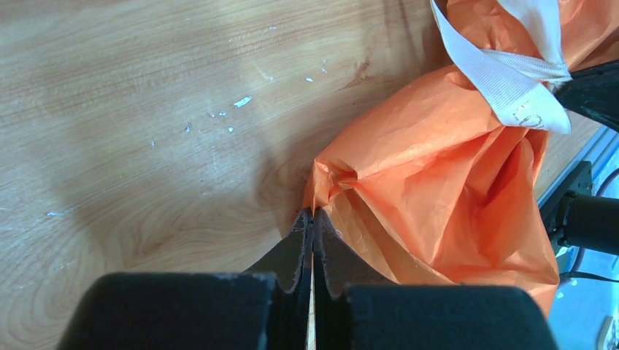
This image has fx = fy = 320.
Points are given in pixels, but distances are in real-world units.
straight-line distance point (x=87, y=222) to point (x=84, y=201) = 0.8cm
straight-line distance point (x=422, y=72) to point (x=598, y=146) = 43.8cm
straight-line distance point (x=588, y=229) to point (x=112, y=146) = 44.8cm
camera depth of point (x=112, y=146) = 11.3cm
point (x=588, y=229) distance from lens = 34.6cm
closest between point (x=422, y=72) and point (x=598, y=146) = point (x=422, y=72)
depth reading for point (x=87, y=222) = 11.1cm
